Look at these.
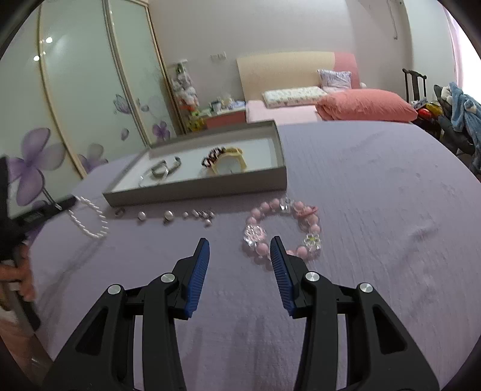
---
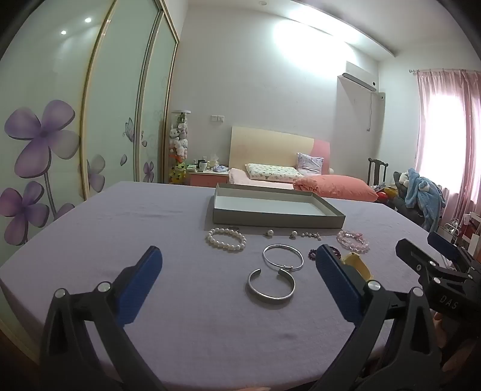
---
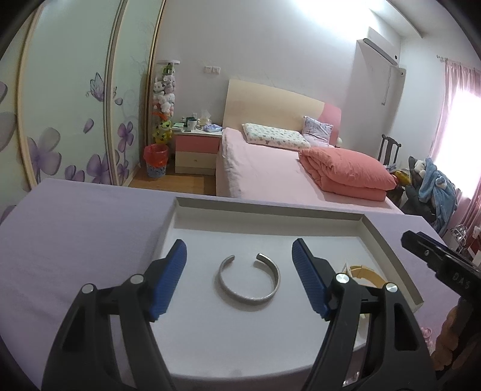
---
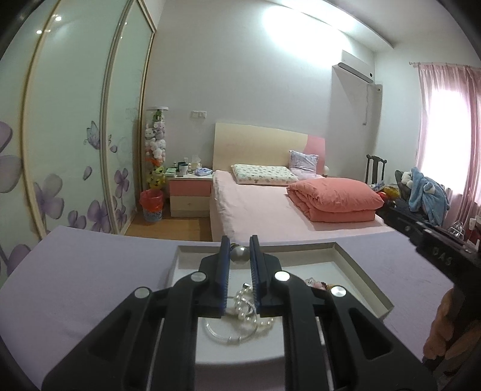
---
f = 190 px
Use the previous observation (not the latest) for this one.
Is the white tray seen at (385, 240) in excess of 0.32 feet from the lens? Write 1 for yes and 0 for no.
1
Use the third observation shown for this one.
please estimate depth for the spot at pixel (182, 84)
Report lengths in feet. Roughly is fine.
5 feet.
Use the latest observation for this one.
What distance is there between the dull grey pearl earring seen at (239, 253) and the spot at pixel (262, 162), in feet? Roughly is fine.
7 feet.
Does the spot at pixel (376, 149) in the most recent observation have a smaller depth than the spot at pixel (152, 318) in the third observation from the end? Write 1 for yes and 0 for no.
0
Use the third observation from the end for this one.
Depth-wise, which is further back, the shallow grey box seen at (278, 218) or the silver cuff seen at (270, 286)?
The shallow grey box.
